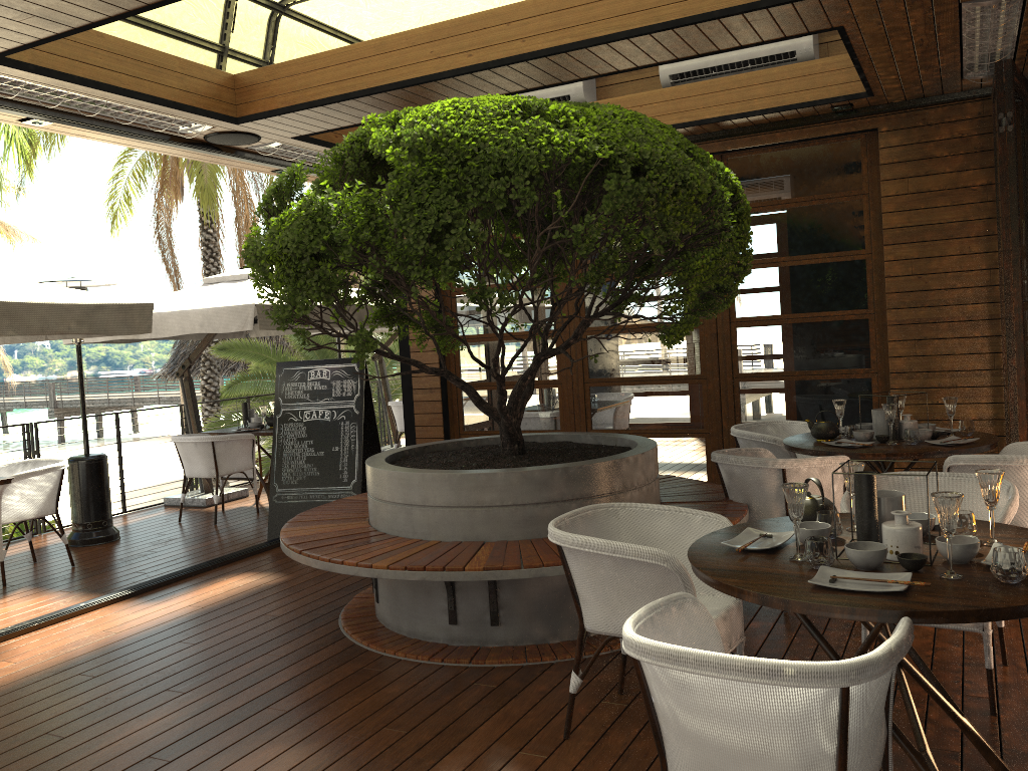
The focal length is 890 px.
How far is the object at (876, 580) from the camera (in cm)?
238.7
